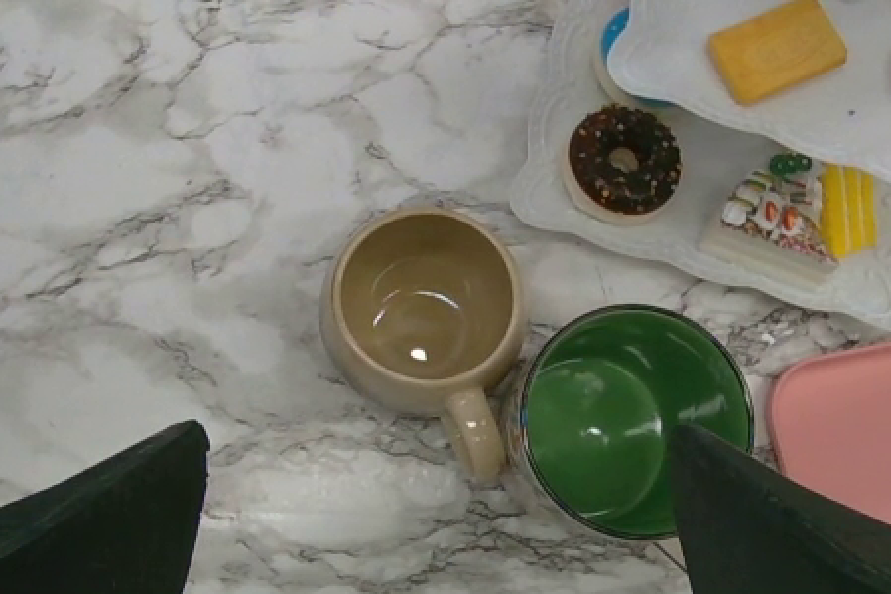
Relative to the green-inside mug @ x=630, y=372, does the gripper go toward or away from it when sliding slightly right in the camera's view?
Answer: toward
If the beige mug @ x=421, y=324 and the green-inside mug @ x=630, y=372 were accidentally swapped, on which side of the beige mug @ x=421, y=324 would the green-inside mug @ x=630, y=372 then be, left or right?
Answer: left
